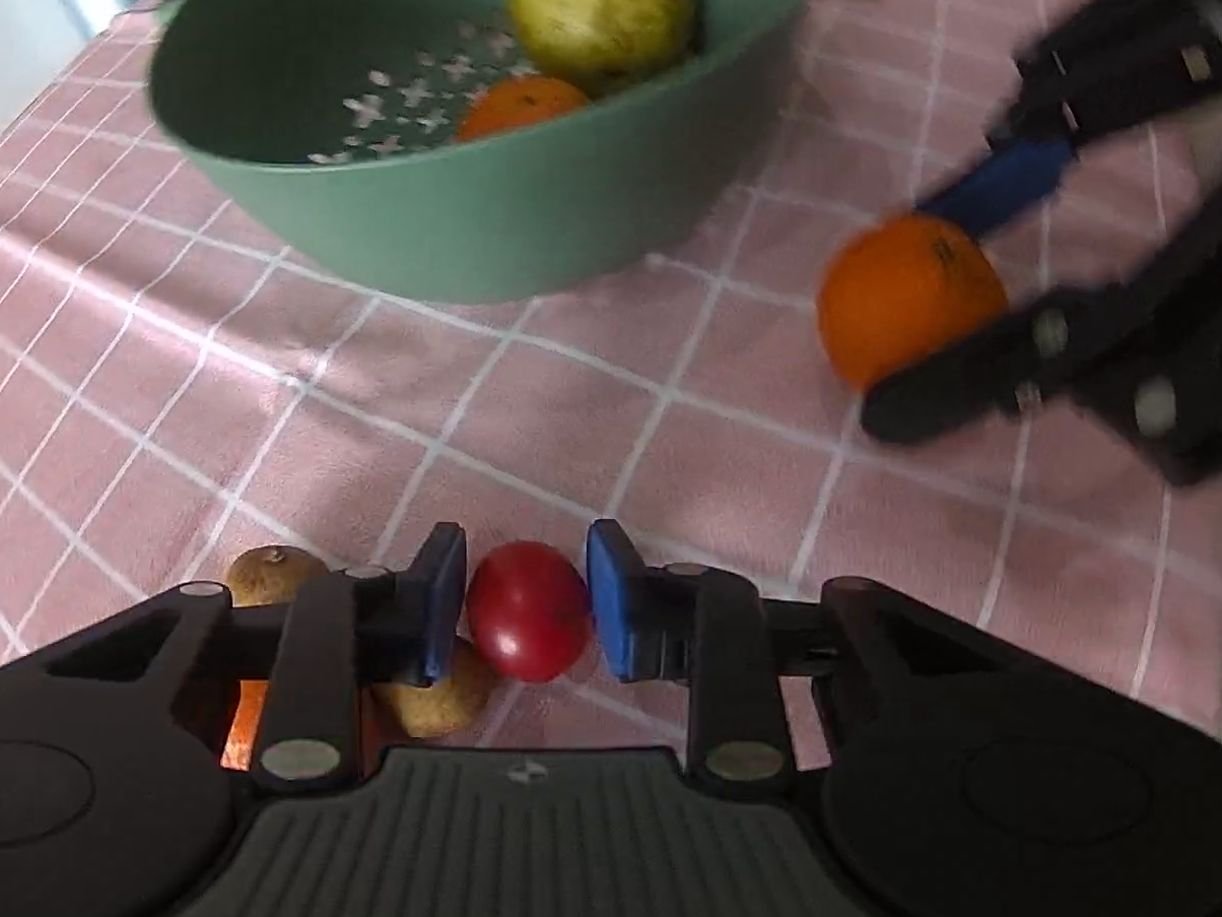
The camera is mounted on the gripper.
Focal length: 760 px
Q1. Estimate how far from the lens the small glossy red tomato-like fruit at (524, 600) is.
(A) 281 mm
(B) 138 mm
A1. B

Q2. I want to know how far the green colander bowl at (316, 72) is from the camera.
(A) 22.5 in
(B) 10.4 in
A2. B

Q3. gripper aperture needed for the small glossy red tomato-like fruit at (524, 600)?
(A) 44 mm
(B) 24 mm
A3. B

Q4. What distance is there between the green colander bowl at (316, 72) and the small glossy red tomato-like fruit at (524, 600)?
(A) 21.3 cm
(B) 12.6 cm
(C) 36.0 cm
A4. A

